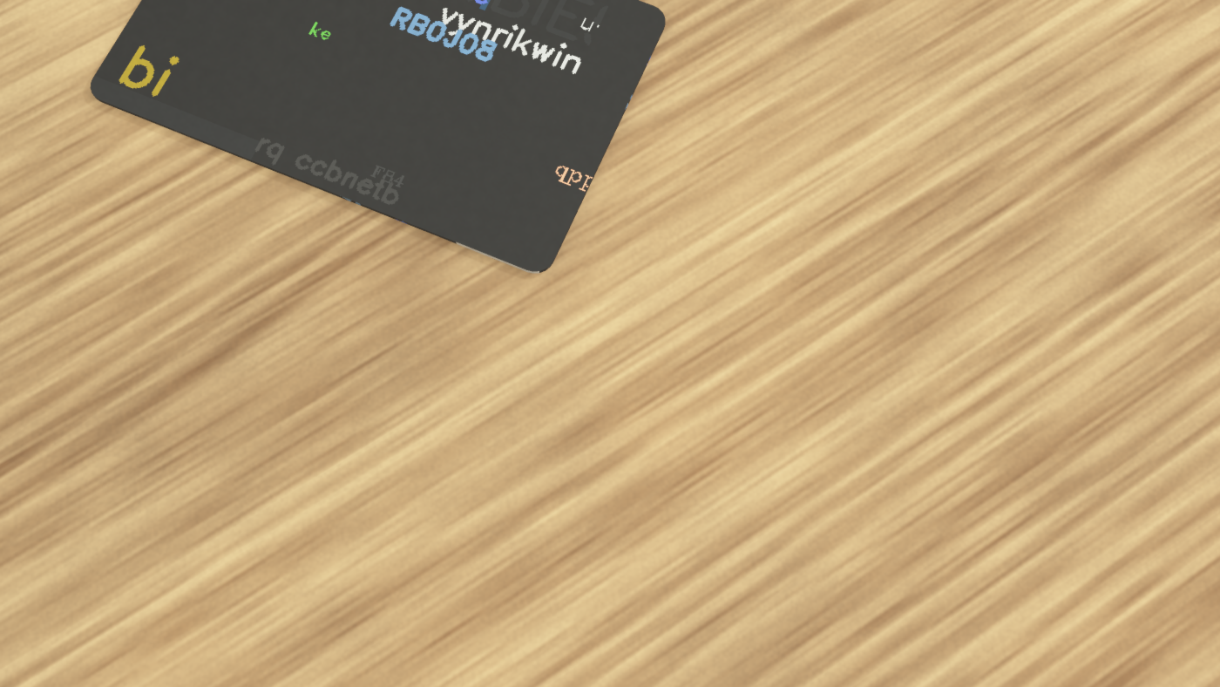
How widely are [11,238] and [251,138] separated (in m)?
0.042

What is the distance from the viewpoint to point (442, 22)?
0.231 meters

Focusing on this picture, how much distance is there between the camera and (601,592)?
200 mm

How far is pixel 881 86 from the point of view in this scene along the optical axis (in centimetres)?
22.8

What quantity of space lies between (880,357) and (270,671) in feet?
0.345

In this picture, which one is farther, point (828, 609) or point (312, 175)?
point (312, 175)

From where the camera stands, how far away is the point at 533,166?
22.2cm

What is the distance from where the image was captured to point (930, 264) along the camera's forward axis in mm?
217

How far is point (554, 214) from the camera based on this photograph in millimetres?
219

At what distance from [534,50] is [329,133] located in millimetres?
38

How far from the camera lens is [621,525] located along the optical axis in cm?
20.3

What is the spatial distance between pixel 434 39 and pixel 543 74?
0.066 feet

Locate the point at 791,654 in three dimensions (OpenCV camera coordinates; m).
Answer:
(0.027, 0.046, 0.197)

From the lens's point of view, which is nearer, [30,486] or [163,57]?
[30,486]

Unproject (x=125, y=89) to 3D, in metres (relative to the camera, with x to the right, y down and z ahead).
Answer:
(-0.082, -0.043, 0.227)

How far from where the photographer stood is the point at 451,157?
0.223 metres
